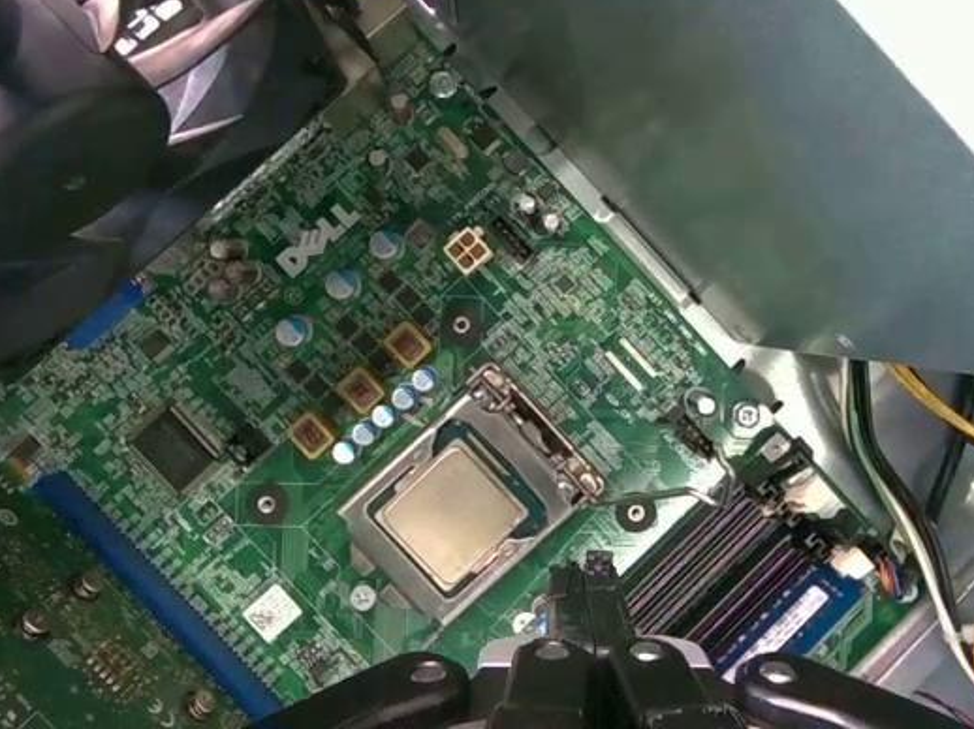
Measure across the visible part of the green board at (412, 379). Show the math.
Actual size ≈ 15.8 cm
Edges: (183, 589), (590, 218)
Size in pixels = √((590 − 183)² + (589 − 218)²) = 551 px
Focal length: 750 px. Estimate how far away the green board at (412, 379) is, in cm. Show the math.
Depth = focal length × actual size / size in pixels = 750 × 15.8 / 551 = 21.5 cm
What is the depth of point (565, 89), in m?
0.183
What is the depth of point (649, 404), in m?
0.221
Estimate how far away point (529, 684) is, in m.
0.096
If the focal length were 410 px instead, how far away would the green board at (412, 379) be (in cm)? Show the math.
Depth = focal length × actual size / size in pixels = 410 × 15.8 / 551 = 11.8 cm
